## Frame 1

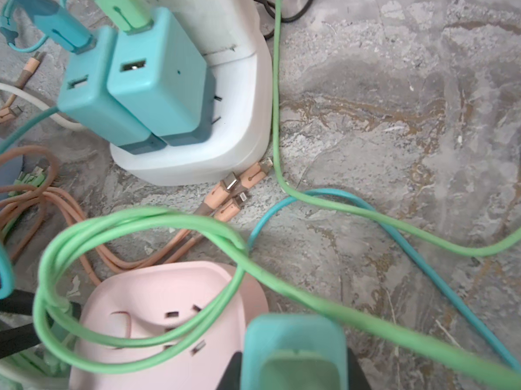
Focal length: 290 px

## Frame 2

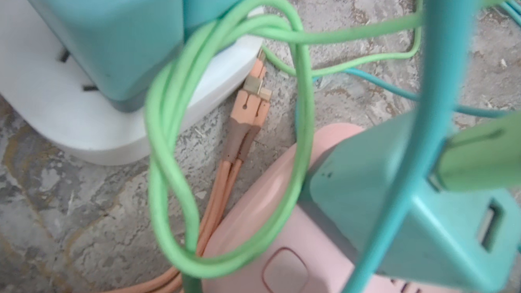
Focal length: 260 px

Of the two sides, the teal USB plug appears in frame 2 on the right.
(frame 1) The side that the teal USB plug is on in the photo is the left.
